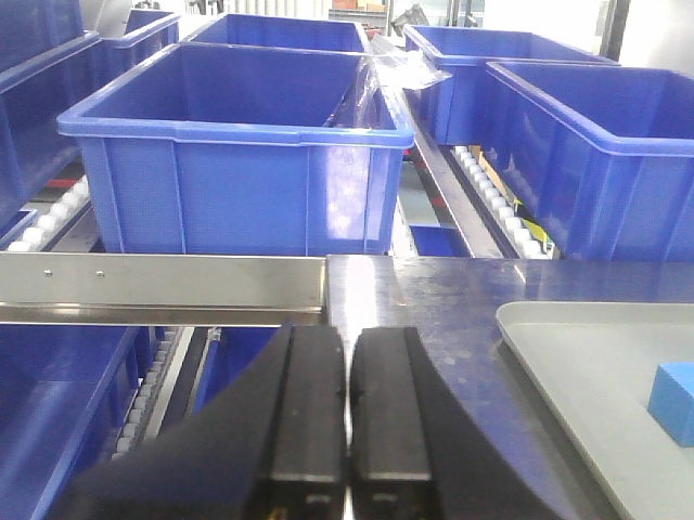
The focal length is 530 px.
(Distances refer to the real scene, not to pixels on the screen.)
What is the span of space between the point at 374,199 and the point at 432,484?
0.53 meters

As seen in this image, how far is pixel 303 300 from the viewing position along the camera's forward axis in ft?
2.07

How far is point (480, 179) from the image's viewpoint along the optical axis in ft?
2.92

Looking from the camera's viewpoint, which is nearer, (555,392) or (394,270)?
(555,392)

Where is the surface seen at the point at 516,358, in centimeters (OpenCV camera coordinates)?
(13.8, 9.3, 41.1)

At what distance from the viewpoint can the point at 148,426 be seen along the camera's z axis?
117.2cm

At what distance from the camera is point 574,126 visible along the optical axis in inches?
24.07

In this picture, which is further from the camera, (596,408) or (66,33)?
(66,33)

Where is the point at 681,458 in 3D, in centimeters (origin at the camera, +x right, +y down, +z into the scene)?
(19.9, 12.9, 31.0)

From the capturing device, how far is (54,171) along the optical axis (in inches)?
31.12

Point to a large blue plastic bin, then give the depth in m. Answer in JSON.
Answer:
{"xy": [239, 195], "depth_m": 0.568}

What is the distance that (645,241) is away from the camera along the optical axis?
608 mm

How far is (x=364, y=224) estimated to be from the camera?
605mm

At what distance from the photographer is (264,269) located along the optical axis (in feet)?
1.98

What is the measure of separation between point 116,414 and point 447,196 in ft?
2.69

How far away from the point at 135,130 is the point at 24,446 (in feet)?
2.79

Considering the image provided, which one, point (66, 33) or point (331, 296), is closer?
point (331, 296)

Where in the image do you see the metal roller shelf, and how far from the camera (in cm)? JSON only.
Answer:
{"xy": [163, 284], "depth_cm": 60.9}

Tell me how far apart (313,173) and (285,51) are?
0.43 metres
